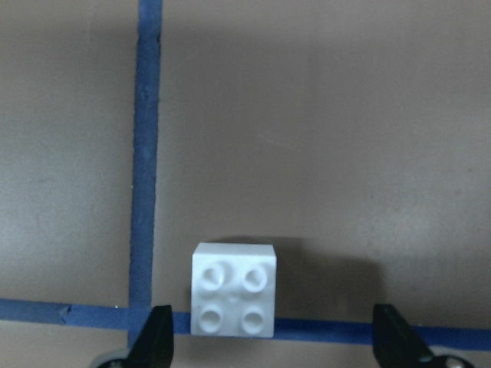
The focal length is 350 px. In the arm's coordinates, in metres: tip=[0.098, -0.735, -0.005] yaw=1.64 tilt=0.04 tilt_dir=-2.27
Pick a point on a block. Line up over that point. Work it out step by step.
Block: pixel (234, 275)
Spot straight below the gripper: (275, 312)
Gap right in the image ~ -0.016 m
Gap up in the image ~ 0.023 m
Image right, in the arm's axes = (cos(yaw), sin(yaw)) = (cos(1.64), sin(1.64)) = (-0.069, 0.998)
Image up, in the arm's axes = (-sin(yaw), cos(yaw)) = (-0.998, -0.069)
Move = gap right * image right + gap up * image up = -0.016 * (-0.069, 0.998) + 0.023 * (-0.998, -0.069) = (-0.022, -0.018) m
Goal = tip + move = (0.098, -0.735) + (-0.022, -0.018) = (0.076, -0.753) m
Distance to move = sqrt((-0.022)**2 + (-0.018)**2) = 0.028 m
Already lined up (within 0.02 m)? 0.028 >= 0.02, so no
